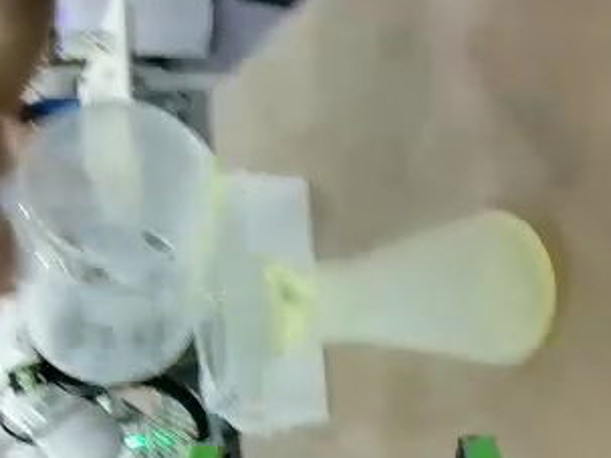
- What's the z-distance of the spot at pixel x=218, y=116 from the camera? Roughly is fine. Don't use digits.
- One hundred nine centimetres.
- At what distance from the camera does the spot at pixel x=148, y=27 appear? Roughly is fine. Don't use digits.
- Three hundred twenty-six centimetres.
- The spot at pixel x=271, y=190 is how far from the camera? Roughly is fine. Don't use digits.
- Seventy-eight centimetres.
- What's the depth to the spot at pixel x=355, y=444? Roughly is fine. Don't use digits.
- Seventy-three centimetres.
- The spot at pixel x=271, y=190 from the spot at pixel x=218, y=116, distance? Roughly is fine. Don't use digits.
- Thirty-four centimetres.
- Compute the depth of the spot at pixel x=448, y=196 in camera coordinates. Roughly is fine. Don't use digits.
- Fifty-seven centimetres.
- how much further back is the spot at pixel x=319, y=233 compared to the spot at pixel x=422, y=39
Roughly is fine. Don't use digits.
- Twenty centimetres.
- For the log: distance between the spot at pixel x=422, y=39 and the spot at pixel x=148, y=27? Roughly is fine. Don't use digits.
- Two hundred ninety-one centimetres.
